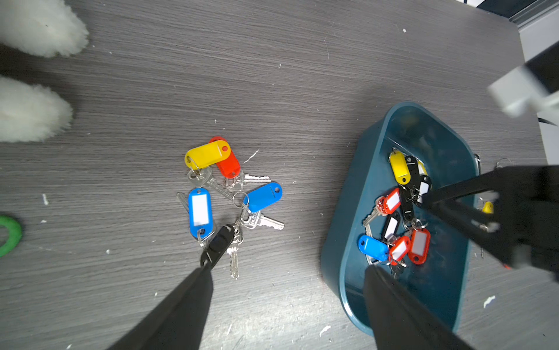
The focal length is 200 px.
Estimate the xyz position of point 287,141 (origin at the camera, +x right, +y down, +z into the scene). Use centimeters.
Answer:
(0.5, -3.3, 25.4)

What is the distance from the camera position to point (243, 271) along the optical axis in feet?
0.71

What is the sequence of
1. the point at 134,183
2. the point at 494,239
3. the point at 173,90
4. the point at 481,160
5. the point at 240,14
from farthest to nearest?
1. the point at 481,160
2. the point at 240,14
3. the point at 173,90
4. the point at 134,183
5. the point at 494,239

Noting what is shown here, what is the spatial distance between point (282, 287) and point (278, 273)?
1.6 centimetres

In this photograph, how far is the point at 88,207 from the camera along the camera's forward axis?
0.597ft

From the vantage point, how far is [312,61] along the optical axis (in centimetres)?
28.4

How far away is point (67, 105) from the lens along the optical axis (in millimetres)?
181

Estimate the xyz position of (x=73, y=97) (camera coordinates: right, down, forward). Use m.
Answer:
(-0.205, -0.065, 0.190)

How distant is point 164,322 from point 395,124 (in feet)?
0.99

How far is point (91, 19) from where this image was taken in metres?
0.20

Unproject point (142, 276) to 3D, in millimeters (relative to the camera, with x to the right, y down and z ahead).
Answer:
(-136, 96, 188)

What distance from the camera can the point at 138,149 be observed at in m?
0.20

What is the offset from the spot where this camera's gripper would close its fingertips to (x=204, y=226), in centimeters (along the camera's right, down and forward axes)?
(-8.4, 0.6, 11.1)

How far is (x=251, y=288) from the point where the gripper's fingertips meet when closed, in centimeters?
14.6

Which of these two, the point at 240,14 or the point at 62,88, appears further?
the point at 240,14

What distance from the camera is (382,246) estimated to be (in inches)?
10.34

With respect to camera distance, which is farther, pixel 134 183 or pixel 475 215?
pixel 134 183

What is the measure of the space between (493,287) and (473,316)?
69mm

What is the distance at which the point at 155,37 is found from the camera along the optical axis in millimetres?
221

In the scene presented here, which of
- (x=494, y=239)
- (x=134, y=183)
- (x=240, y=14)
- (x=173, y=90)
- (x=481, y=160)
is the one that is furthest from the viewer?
(x=481, y=160)

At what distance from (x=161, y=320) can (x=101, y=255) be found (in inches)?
7.04

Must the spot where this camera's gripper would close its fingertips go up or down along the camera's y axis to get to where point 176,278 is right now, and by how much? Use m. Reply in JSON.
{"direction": "down", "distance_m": 0.053}

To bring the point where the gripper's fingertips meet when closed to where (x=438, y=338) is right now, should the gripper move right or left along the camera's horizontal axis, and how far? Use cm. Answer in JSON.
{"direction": "right", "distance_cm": 4.4}

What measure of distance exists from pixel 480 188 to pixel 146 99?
0.32 meters

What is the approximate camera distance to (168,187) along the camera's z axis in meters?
0.20

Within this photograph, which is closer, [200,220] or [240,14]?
[200,220]

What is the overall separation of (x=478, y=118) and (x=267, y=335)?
51.8cm
